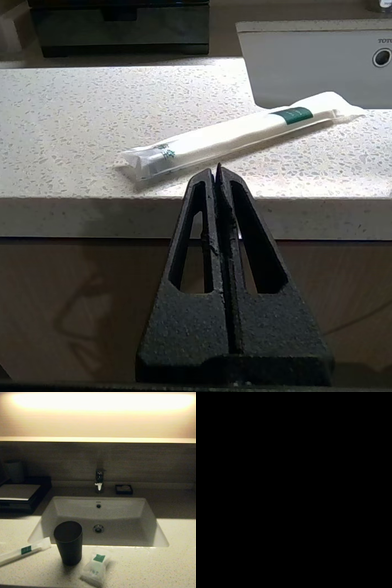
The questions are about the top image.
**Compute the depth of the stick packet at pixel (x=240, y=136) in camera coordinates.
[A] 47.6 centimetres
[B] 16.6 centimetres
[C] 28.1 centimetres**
[C]

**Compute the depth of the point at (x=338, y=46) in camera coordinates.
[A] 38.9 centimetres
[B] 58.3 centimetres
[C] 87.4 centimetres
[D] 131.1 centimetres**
[B]

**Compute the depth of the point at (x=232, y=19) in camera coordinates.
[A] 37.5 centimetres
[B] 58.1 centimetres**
[B]

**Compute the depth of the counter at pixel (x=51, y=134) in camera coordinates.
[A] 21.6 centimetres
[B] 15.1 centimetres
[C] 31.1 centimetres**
[C]

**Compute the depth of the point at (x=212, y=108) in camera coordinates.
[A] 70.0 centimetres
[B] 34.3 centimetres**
[B]

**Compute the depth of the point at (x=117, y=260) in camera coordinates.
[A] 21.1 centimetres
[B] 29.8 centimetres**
[B]

